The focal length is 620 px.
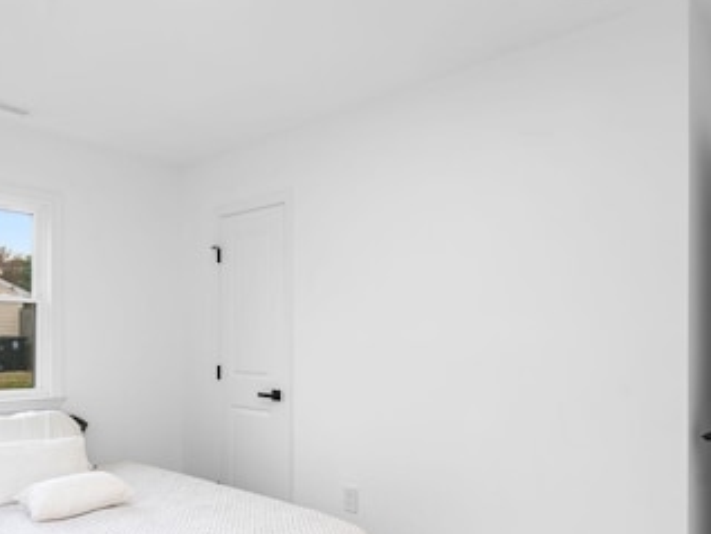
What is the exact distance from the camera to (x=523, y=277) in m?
2.70

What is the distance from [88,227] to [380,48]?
2.17m

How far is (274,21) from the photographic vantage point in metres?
2.56

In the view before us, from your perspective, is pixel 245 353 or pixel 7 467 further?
pixel 245 353

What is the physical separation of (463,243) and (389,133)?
0.73m

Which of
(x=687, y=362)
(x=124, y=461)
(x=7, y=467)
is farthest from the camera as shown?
(x=124, y=461)

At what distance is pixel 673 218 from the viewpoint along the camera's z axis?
2.36m

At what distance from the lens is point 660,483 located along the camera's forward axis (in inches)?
90.0

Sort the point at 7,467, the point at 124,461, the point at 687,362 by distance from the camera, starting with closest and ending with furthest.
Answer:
the point at 687,362 → the point at 7,467 → the point at 124,461

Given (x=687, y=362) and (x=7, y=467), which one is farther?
(x=7, y=467)

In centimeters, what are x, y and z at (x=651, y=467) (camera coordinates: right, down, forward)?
(109, 75, 231)

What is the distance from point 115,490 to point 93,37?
1941mm

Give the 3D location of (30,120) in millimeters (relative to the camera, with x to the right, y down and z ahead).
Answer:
(-1828, -805, 3512)

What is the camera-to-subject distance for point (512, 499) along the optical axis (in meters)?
2.63

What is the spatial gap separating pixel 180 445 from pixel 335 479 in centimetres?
143

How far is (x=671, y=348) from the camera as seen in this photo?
7.60ft

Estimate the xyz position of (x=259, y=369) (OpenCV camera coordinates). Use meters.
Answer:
(-0.60, 0.64, 3.77)

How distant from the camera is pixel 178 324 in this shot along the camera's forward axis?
4.29 metres

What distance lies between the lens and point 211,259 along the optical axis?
4116 millimetres

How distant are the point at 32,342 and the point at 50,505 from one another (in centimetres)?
142

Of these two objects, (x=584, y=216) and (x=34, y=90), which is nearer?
(x=584, y=216)

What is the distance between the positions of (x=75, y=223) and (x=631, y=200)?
3063 millimetres

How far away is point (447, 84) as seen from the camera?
3.05m
